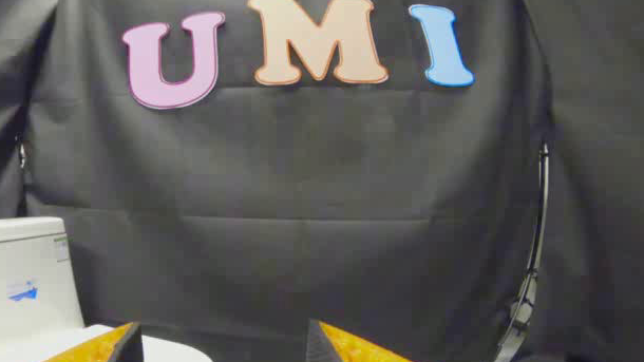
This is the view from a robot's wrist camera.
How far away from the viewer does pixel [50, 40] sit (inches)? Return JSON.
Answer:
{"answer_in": 30.8}
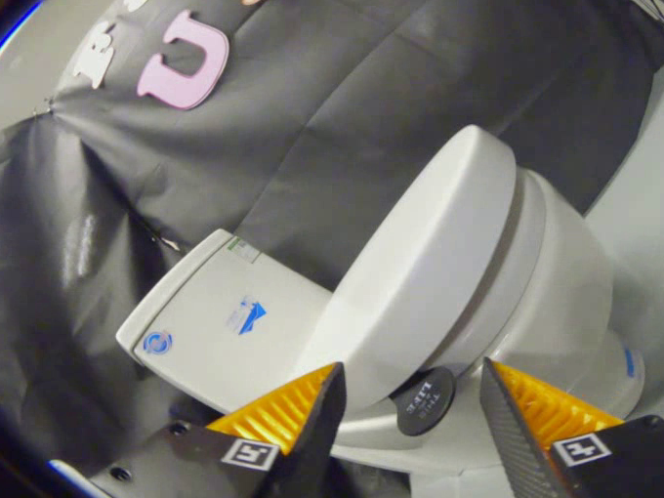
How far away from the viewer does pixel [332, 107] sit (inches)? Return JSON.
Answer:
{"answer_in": 25.7}
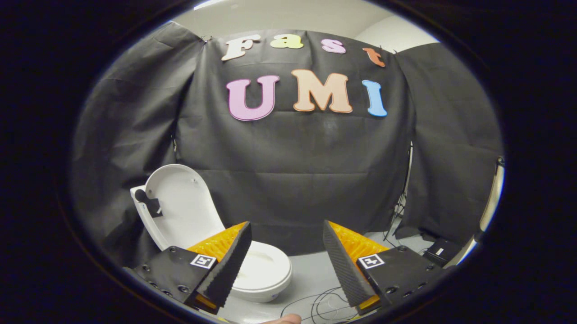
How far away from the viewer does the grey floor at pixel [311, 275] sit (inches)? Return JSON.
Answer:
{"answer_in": 25.3}
